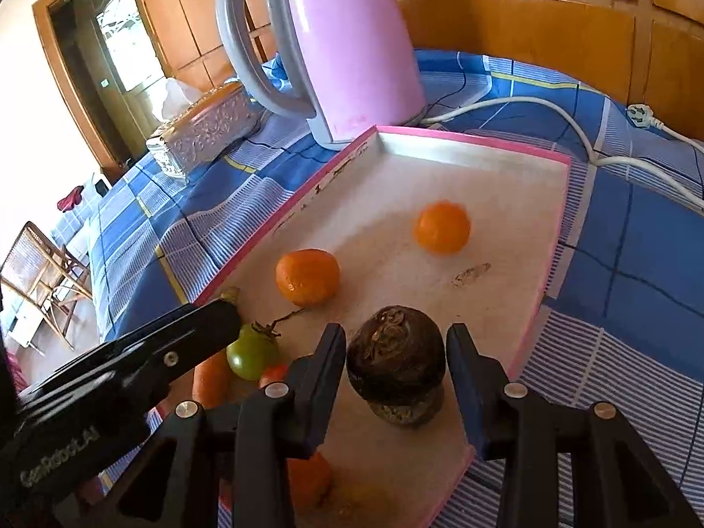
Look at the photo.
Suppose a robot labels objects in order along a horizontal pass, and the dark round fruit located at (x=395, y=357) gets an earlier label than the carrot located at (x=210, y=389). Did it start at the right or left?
right

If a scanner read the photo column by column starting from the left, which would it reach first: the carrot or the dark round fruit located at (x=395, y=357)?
the carrot

